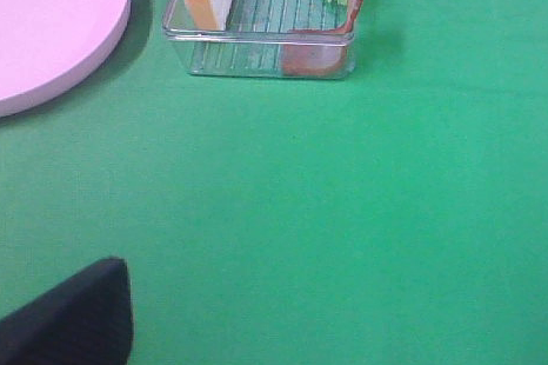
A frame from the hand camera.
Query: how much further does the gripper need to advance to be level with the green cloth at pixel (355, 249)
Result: 0.215 meters.
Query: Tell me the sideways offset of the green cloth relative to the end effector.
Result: Right 0.005 meters.
